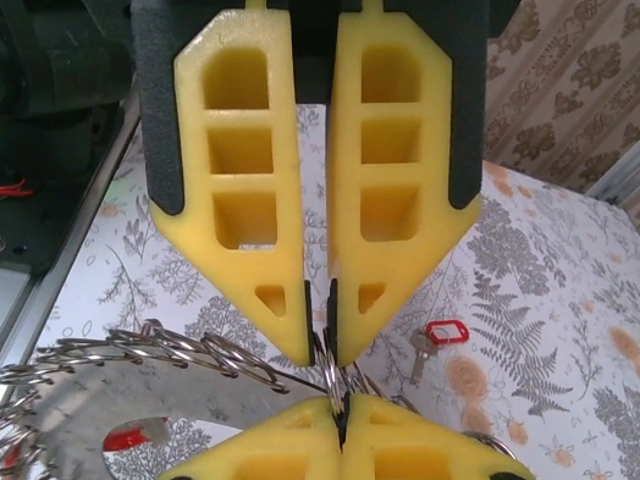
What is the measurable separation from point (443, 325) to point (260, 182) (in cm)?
37.9

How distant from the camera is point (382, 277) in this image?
8.5 cm

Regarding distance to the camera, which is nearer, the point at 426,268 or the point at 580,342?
the point at 426,268

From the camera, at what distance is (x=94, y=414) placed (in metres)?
0.141

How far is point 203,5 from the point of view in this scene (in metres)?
0.079

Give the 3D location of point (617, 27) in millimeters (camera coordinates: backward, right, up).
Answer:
(-613, 394, 282)

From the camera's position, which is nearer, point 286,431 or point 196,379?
point 286,431

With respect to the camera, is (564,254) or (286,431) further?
(564,254)

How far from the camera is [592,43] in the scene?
0.630 m

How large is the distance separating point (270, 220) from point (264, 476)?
0.044 m

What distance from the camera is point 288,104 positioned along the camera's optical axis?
0.263 feet

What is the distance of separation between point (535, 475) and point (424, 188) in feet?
1.212

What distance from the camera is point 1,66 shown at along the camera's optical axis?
0.897ft

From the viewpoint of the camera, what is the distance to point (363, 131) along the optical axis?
8.4 centimetres

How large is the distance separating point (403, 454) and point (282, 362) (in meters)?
0.287

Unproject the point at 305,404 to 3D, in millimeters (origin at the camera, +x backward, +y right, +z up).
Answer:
(-85, -2, -29)

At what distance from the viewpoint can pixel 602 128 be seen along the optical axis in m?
0.729
